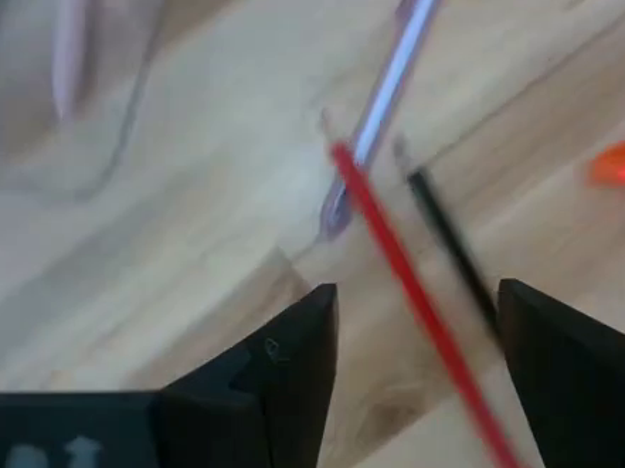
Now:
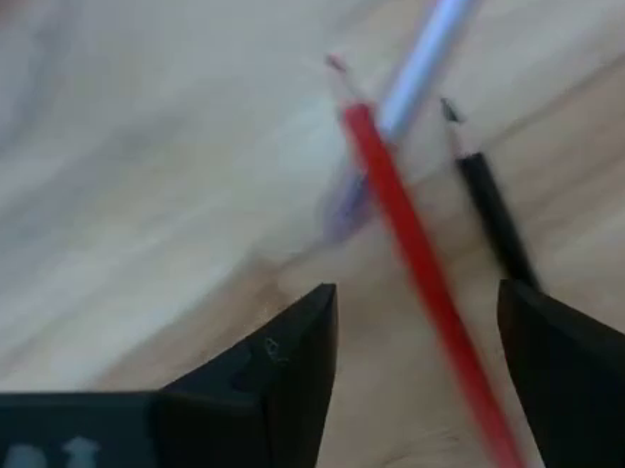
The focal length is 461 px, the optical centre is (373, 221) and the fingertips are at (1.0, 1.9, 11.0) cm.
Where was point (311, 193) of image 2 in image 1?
[310, 206]
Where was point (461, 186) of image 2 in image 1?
[411, 193]
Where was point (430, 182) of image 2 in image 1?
[390, 192]
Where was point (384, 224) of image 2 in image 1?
[362, 223]
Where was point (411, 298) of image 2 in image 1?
[385, 274]
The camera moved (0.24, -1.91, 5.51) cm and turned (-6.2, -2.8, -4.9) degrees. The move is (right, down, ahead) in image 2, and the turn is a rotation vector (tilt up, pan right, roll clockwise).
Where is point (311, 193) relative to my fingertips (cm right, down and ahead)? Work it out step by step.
In image 1: (310, 206)
Lens distortion: small
Without the rotation = (310, 206) rotated by (6.2, 2.8, 4.9) degrees = (336, 152)
Disparity in y = 152 − 193 = -41 px
Pixels from centre = 152 − 221 = -69 px
Depth = (focal length × move down − pixels from centre × move ahead) / disparity = (461 × (-1.91) − (-69) × 5.51) / (-41) = (-880.51 − (-380.19)) / (-41) = -500.32 / (-41) = 12.2 cm
Right of the camera = (x − centre x) × depth / focal length = (311 − 373) × 12.2 / 461 = -1.6 cm
Down from the camera = (y − centre y) × depth / focal length = (193 − 221) × 12.2 / 461 = -0.7 cm
From the fingertips = (right, down, depth) − fingertips = (-1.6, -0.7, 12.2) − (1.0, 1.9, 11.0) = (-2.6, -2.6, 1.2) cm
Would closing now pinch that exact spot? no
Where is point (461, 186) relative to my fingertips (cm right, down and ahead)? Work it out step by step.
In image 1: (411, 193)
Lens distortion: small
Without the rotation = (411, 193) rotated by (6.2, 2.8, 4.9) degrees = (439, 147)
Disparity in y = 147 − 186 = -39 px
Pixels from centre = 147 − 221 = -74 px
Depth = (focal length × move down − pixels from centre × move ahead) / disparity = (461 × (-1.91) − (-74) × 5.51) / (-39) = (-880.51 − (-407.74)) / (-39) = -472.77 / (-39) = 12.1 cm
Right of the camera = (x − centre x) × depth / focal length = (461 − 373) × 12.1 / 461 = 2.3 cm
Down from the camera = (y − centre y) × depth / focal length = (186 − 221) × 12.1 / 461 = -0.9 cm
From the fingertips = (right, down, depth) − fingertips = (2.3, -0.9, 12.1) − (1.0, 1.9, 11.0) = (1.3, -2.8, 1.1) cm
Would closing now pinch that exact spot? no
